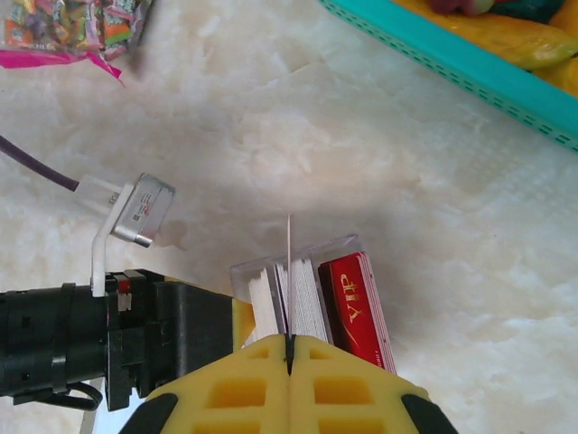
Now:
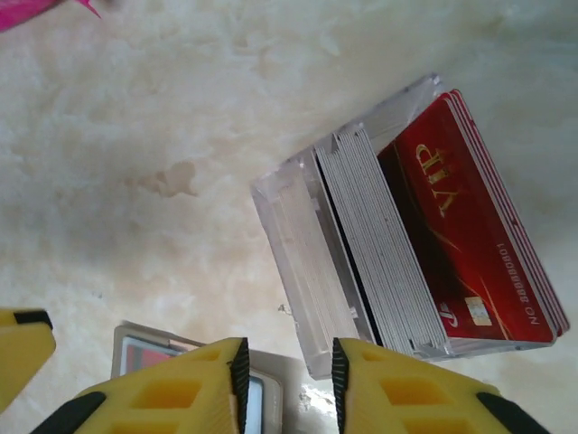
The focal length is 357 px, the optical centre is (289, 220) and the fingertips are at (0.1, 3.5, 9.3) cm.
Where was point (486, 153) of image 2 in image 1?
[376, 297]
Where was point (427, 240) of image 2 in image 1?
[341, 331]
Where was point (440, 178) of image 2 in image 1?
[351, 299]
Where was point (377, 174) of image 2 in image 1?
[313, 291]
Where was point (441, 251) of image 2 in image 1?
[347, 342]
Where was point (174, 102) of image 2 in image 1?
[178, 171]
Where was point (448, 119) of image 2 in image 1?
[358, 269]
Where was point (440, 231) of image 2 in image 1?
[348, 329]
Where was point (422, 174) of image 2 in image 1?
[343, 292]
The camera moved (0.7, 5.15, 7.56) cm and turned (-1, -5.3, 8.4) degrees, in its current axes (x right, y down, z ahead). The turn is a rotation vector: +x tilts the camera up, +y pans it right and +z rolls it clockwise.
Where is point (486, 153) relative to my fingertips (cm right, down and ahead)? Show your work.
Same point in image 1: (376, 297)
Lens distortion: small
Without the rotation = (376, 297) rotated by (1, 5.3, -8.4) degrees = (422, 276)
Shift in y = 276 - 153 = 123 px
Pixels from centre = 276 - 220 = 56 px
Depth = (focal length * move down - pixels from centre * move ahead) / shift = (357 * 5.15 - 56 * 7.56) / 123 = (1838.55 - 423.36) / 123 = 1415.19 / 123 = 11.5 cm
Right of the camera = (x - centre x) * depth / focal length = (486 - 289) * 11.5 / 357 = 6.3 cm
Down from the camera = (y - centre y) * depth / focal length = (153 - 220) * 11.5 / 357 = -2.2 cm
Offset = (right, down, depth) - fingertips = (6.3, -2.2, 11.5) - (0.1, 3.5, 9.3) = (6.2, -5.7, 2.2) cm
Would closing now pinch that exact spot? no
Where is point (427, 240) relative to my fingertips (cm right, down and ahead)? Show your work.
Same point in image 1: (341, 331)
Lens distortion: small
Without the rotation = (341, 331) rotated by (1, 5.3, -8.4) degrees = (390, 315)
Shift in y = 315 - 240 = 75 px
Pixels from centre = 315 - 220 = 95 px
Depth = (focal length * move down - pixels from centre * move ahead) / shift = (357 * 5.15 - 95 * 7.56) / 75 = (1838.55 - 718.2) / 75 = 1120.35 / 75 = 14.9 cm
Right of the camera = (x - centre x) * depth / focal length = (427 - 289) * 14.9 / 357 = 5.8 cm
Down from the camera = (y - centre y) * depth / focal length = (240 - 220) * 14.9 / 357 = 0.8 cm
Offset = (right, down, depth) - fingertips = (5.8, 0.8, 14.9) - (0.1, 3.5, 9.3) = (5.7, -2.7, 5.6) cm
Would closing now pinch that exact spot? no
